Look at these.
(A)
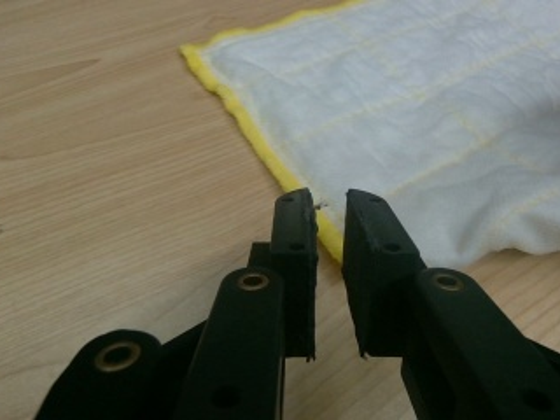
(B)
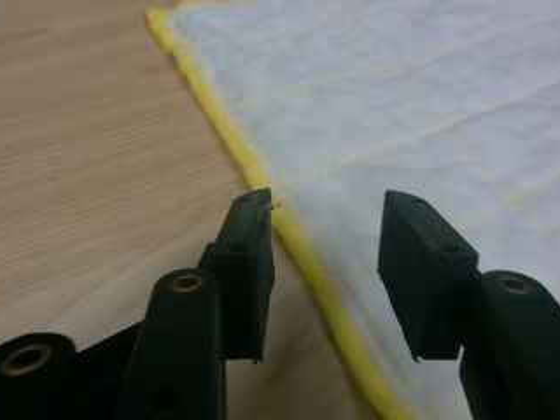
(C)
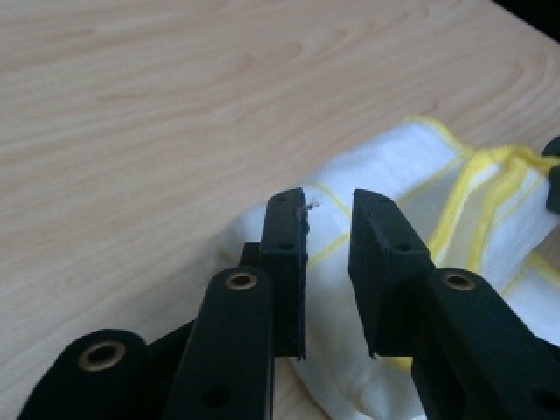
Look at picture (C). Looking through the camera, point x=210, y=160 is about 7 inches away.
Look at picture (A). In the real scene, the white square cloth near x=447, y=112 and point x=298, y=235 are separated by 6 inches, point to point.
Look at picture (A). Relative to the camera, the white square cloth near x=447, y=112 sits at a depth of 7 inches.
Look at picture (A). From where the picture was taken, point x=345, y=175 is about 7 inches away.
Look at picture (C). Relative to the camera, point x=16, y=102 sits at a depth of 7 inches.
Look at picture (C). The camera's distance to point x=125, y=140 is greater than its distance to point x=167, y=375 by 5 inches.
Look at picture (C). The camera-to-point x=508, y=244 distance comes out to 5 inches.
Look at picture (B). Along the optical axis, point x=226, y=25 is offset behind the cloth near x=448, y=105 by 1 inch.
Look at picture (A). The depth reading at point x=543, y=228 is 6 inches.
